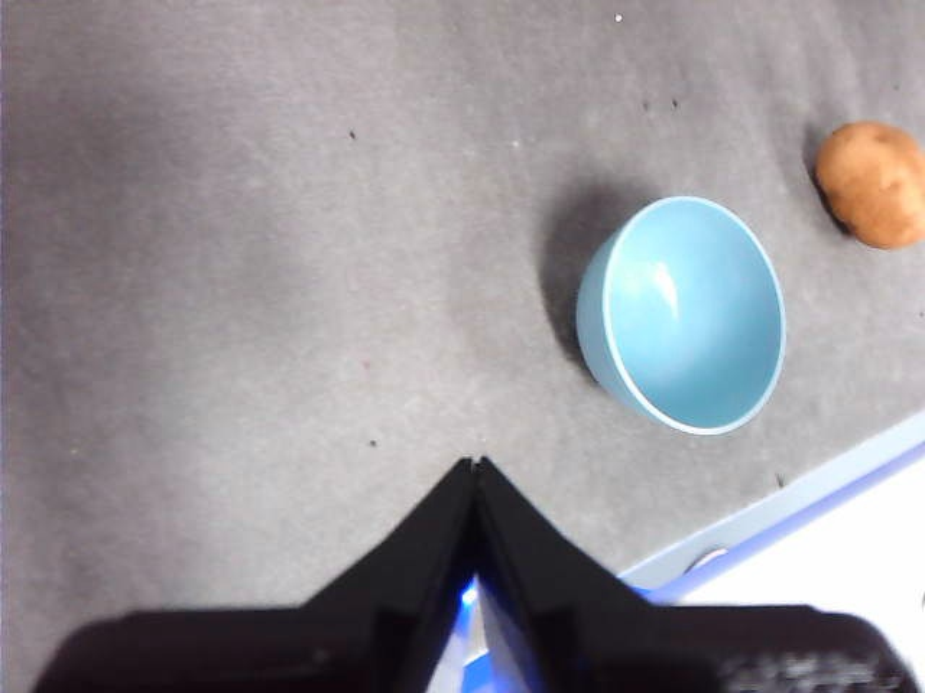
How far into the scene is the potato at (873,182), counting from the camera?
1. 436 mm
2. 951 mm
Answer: 1. 436 mm
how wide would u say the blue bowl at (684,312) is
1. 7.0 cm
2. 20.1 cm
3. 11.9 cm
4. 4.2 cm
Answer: 3. 11.9 cm
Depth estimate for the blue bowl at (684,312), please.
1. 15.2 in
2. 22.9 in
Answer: 1. 15.2 in
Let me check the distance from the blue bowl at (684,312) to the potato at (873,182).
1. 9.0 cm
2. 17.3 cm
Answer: 2. 17.3 cm
